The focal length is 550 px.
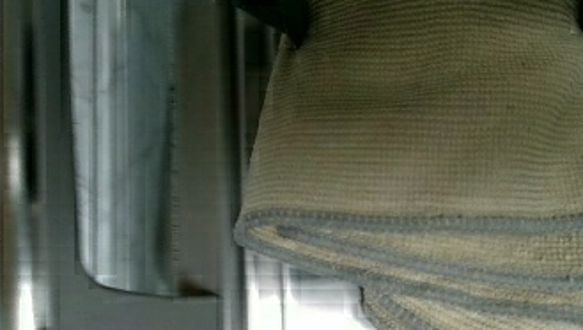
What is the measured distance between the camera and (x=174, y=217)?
0.182 m

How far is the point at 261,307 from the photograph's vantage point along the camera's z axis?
164 mm

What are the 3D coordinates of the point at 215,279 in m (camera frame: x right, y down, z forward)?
(-0.023, 0.034, 0.167)

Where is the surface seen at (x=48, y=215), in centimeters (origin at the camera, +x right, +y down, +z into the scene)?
(-5.8, 1.2, 13.6)

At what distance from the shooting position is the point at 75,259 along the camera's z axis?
139mm

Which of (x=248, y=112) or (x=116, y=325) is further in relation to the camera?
(x=248, y=112)

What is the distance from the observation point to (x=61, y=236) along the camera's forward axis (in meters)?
0.137

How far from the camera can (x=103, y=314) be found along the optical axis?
0.140 metres

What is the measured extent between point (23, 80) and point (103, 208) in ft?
0.605

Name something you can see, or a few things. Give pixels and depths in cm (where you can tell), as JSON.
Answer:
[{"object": "toaster oven", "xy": [124, 126], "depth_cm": 31.2}, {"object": "towel", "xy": [479, 153]}]

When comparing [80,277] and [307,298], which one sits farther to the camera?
[307,298]

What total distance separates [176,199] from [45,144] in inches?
2.03

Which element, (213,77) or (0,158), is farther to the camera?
(213,77)

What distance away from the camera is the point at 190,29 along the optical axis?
7.23 inches

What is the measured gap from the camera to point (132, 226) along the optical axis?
30.1 cm

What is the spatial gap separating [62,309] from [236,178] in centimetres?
6.0

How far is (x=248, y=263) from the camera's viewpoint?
0.543ft

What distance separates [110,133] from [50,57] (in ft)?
0.590
